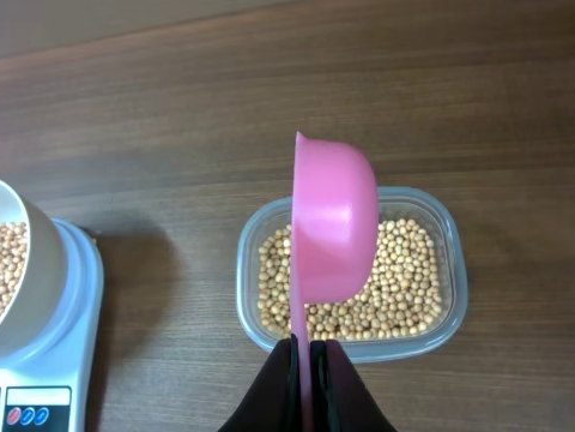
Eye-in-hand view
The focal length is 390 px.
Operator: Of the point at (516, 282) and the point at (143, 351), which has the smaller depth?
Robot: the point at (516, 282)
Operator: whats closer to the camera the point at (277, 108) or the point at (488, 317)
Robot: the point at (488, 317)
Operator: Depth-wise, which is further back, the point at (331, 357) or the point at (71, 193)?
Robot: the point at (71, 193)
